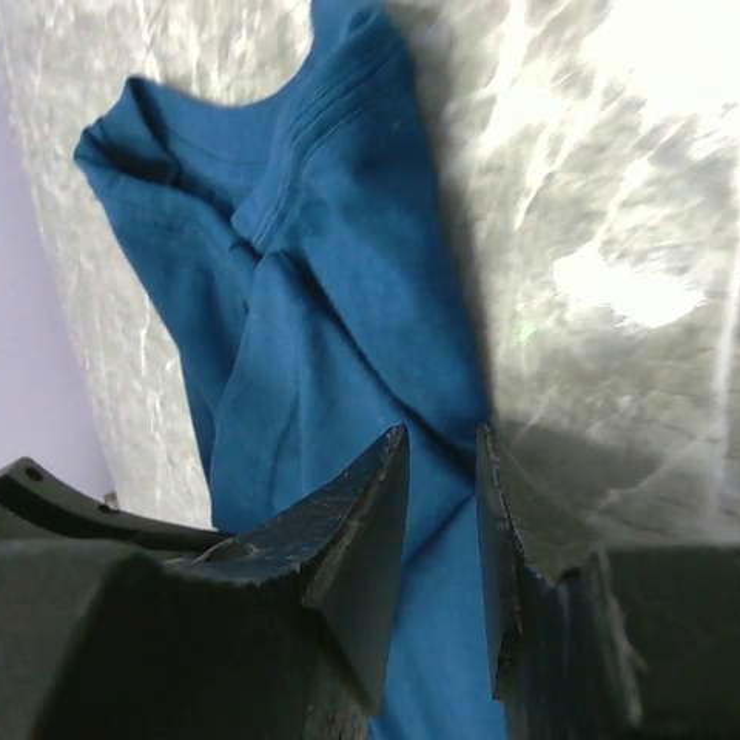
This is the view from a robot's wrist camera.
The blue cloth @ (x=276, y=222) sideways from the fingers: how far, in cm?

left: 4.7 cm

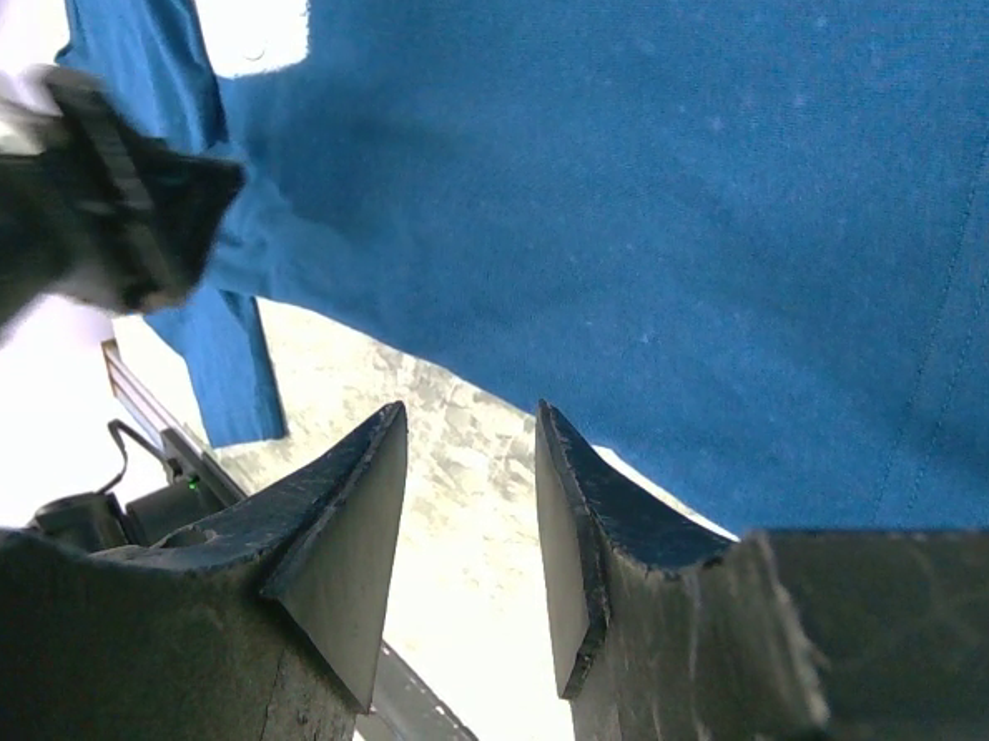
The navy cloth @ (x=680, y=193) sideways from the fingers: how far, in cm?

right: 5.4 cm

